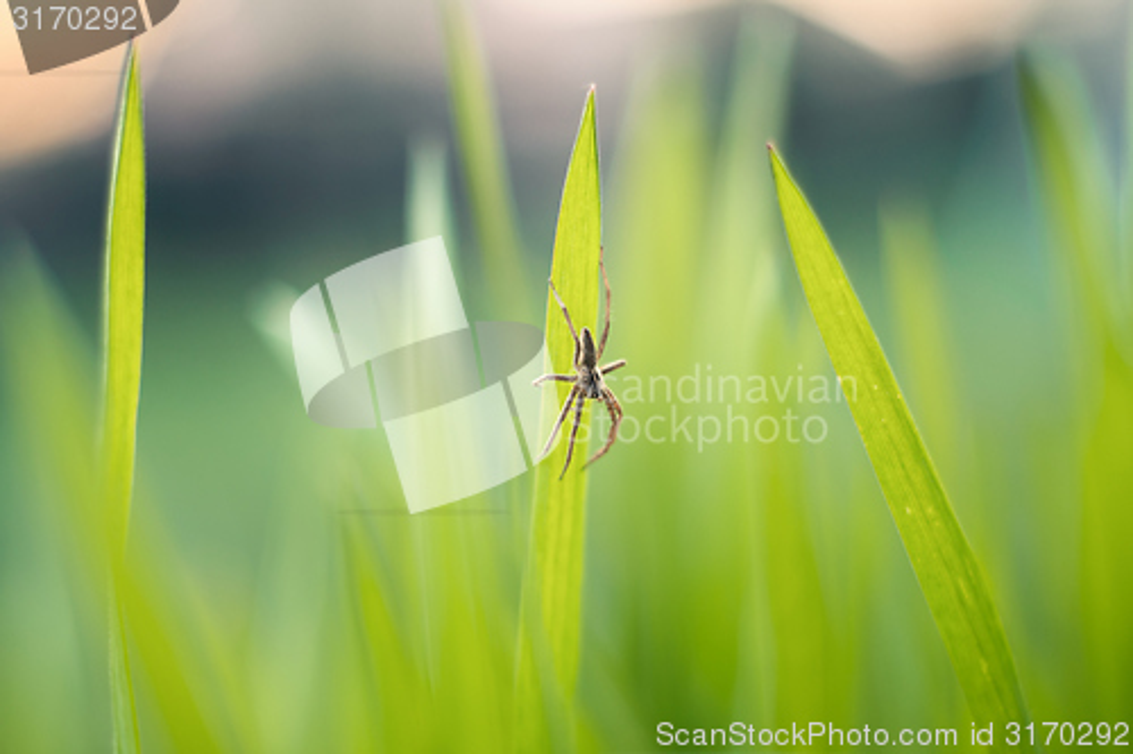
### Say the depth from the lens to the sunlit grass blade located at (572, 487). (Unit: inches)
3.9

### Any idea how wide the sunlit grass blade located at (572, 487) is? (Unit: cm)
0.5

